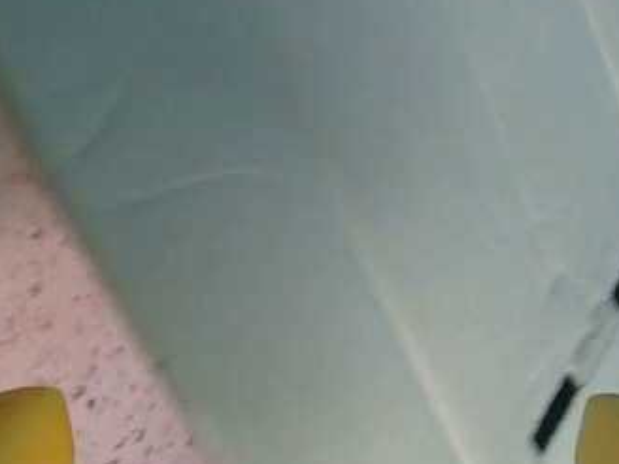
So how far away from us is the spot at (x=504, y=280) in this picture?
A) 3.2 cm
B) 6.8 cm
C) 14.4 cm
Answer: C)
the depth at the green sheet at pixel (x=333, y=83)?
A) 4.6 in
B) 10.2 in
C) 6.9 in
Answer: A)
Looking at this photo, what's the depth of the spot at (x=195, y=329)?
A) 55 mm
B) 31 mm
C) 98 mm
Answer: C)
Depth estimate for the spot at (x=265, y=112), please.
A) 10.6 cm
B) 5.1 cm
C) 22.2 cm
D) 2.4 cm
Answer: A)
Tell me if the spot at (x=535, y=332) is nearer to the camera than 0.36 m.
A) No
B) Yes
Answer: B)
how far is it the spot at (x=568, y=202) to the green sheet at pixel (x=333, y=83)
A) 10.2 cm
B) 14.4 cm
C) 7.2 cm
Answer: C)
